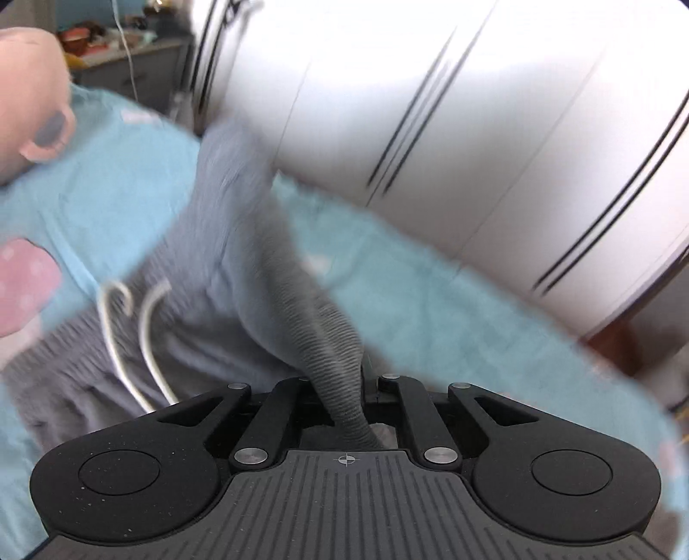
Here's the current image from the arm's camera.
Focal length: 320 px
(1) How far is pixel column 78, row 252 from where the picture was taken?
Solution: 219 mm
(2) Is the blue bed sheet near column 431, row 310 set back farther from the camera than pixel column 561, row 300?
Solution: No
(3) Not the pixel distance, the real one: how far is the blue bed sheet near column 431, row 310 from pixel column 515, row 197?
Solution: 920 mm
(4) Which is the more distant of pixel column 454, row 219 and pixel column 330, row 287?
Solution: Pixel column 454, row 219
